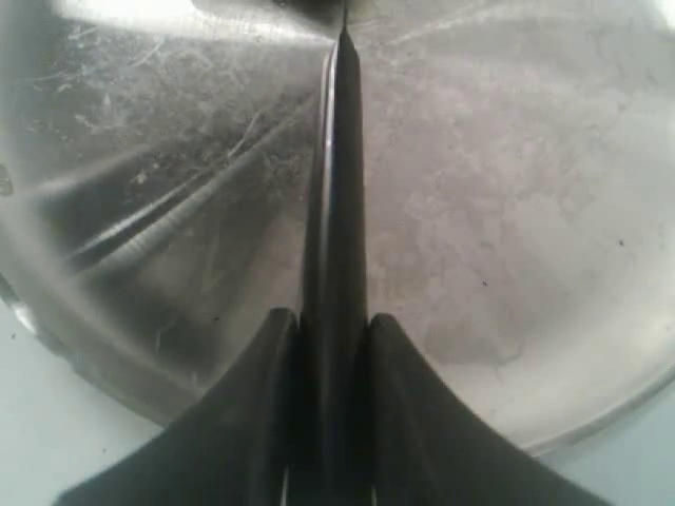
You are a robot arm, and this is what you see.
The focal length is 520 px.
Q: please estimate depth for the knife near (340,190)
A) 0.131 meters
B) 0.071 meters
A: A
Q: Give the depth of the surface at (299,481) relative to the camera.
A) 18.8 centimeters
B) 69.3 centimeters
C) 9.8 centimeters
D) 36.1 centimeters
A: C
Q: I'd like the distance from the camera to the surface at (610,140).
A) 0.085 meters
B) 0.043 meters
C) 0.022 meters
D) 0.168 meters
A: D
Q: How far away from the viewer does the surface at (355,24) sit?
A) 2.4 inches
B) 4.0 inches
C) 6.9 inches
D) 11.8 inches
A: C
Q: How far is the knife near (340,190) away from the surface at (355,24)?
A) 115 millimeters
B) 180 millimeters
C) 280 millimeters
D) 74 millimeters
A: D
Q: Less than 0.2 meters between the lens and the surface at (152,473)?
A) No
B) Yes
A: B
